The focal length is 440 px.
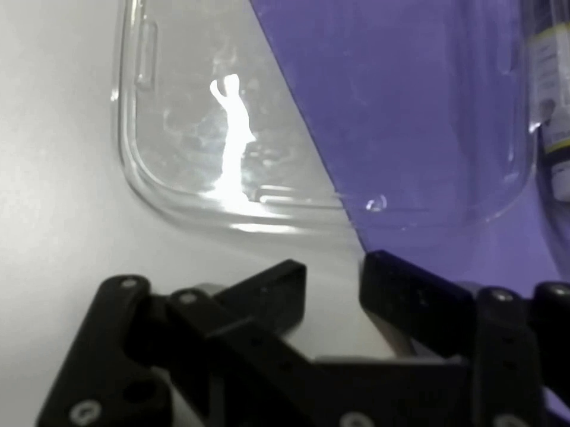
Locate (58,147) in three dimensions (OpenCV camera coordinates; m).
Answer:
(-0.074, -0.022, 0.138)

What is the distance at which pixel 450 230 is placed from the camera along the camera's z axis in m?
0.18

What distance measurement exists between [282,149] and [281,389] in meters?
0.10

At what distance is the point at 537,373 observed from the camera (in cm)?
8.9

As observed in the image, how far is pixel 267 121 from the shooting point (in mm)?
165

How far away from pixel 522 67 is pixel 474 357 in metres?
0.17

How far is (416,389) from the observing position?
0.299ft

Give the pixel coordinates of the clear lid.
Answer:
[325, 119]

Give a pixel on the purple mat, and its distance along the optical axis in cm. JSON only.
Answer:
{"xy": [497, 255], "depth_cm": 18.5}

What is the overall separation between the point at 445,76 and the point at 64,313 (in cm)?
17.9

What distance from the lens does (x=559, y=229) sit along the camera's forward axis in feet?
0.66

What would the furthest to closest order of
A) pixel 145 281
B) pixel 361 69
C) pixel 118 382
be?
pixel 361 69, pixel 145 281, pixel 118 382

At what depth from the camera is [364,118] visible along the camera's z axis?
0.588 feet

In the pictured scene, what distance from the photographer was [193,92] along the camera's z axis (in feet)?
0.52

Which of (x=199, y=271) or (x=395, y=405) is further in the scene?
(x=199, y=271)

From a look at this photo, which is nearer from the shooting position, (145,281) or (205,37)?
(145,281)

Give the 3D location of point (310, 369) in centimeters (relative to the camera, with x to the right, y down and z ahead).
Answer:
(0.5, 3.0, 8.5)

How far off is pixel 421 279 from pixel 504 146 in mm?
95

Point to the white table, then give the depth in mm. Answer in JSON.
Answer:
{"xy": [5, 177], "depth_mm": 131}

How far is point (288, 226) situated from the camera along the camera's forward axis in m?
0.16
